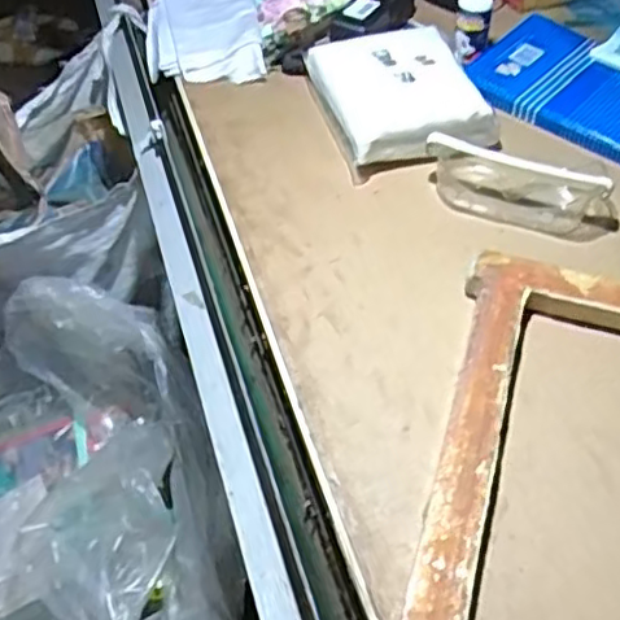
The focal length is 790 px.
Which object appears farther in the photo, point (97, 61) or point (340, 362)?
point (97, 61)

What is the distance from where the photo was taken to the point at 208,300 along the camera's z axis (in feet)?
2.62

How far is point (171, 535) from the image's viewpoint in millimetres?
769

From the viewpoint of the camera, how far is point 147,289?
3.590 feet

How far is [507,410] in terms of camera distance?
0.63 meters

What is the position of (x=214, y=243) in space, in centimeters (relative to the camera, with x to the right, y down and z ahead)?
(-10.1, -7.1, 84.1)

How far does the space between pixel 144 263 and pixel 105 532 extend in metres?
0.39

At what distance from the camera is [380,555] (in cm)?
56.2

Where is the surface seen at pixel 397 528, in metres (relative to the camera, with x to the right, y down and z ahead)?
(0.063, 0.157, 0.569)

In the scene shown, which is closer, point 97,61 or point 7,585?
point 7,585

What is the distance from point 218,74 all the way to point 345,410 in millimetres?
533

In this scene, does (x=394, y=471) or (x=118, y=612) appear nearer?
(x=394, y=471)

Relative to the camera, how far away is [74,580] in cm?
77.9

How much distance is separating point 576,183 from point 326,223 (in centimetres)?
26.5

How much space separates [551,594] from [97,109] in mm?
909

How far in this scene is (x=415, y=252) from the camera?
0.77 metres

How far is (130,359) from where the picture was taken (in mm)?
994

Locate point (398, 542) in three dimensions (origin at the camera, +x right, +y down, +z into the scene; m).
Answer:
(0.064, 0.166, 0.564)

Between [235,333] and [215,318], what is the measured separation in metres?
0.03

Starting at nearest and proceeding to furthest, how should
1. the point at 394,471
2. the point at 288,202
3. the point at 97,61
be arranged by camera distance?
1. the point at 394,471
2. the point at 288,202
3. the point at 97,61

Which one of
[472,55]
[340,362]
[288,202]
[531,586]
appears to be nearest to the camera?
[531,586]

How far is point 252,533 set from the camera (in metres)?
0.62

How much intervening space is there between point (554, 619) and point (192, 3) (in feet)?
3.02
